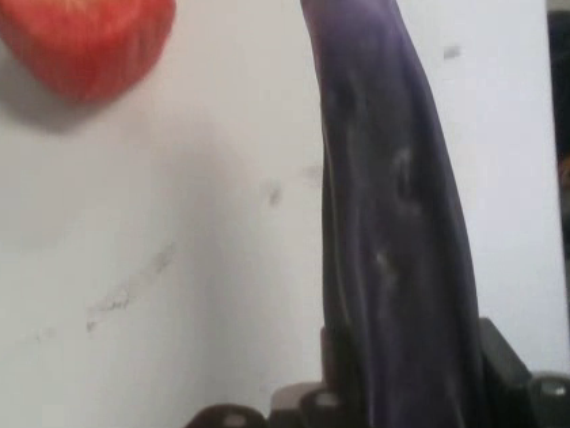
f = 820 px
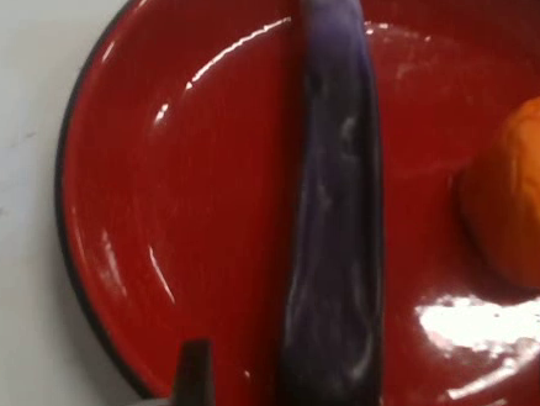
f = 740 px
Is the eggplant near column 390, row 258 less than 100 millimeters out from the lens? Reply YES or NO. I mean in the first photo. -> NO
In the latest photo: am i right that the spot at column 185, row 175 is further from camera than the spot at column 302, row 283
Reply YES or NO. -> YES
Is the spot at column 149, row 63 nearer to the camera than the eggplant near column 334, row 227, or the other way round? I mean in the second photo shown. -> the eggplant near column 334, row 227
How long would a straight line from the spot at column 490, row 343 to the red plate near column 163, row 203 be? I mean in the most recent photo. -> ~133 millimeters
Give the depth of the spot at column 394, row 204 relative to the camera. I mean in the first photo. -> ~167 millimeters
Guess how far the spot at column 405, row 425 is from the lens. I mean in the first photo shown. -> ~154 millimeters
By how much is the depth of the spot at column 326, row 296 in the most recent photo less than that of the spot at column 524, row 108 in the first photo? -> 129 millimeters
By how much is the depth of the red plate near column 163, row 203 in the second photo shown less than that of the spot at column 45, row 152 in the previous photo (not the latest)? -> 56 millimeters
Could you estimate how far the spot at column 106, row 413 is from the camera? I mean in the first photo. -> ~327 millimeters
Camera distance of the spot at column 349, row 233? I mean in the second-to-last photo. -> ~165 millimeters
